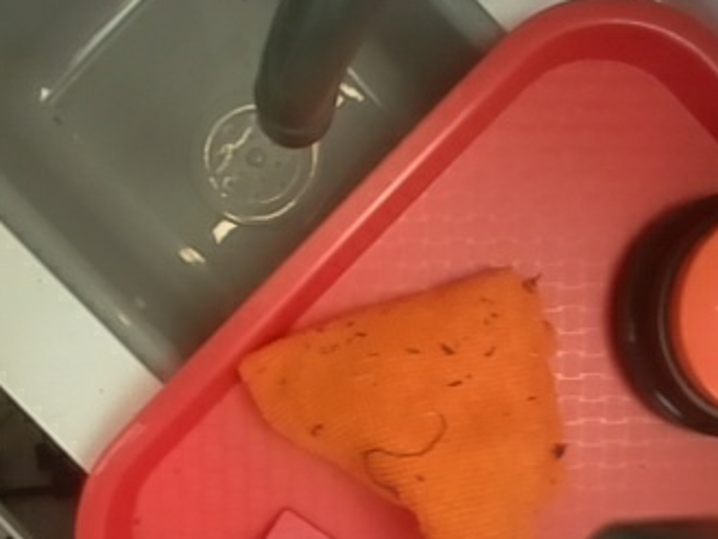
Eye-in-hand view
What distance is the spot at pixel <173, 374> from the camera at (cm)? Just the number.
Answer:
25.9
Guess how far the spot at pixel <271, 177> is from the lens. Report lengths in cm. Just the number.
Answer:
27.5
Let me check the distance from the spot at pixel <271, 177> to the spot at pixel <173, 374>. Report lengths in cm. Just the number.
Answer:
8.2
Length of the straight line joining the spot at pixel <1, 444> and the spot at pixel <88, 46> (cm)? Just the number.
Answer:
15.6
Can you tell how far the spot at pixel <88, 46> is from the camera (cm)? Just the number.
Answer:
28.3
